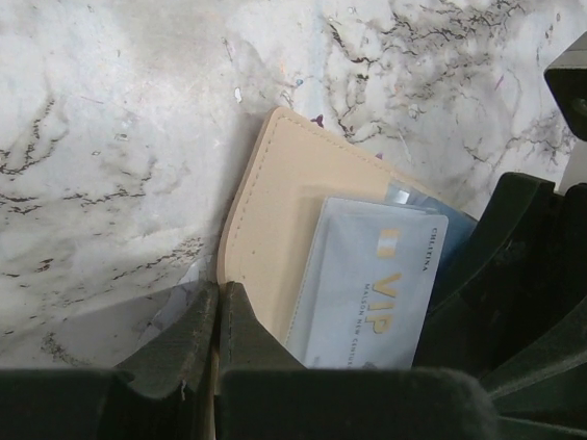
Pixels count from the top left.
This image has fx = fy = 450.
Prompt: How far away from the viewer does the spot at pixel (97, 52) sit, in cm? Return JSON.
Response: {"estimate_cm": 11.7}

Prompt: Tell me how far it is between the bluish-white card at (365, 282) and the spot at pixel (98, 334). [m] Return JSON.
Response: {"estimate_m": 0.098}

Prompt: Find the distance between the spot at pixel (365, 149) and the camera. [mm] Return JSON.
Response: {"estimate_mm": 195}

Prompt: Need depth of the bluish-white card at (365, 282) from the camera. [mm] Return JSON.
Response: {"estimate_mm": 175}

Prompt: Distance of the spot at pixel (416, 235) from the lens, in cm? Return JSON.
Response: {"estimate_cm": 18.3}

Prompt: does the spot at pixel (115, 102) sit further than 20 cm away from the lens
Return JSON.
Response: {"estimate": false}

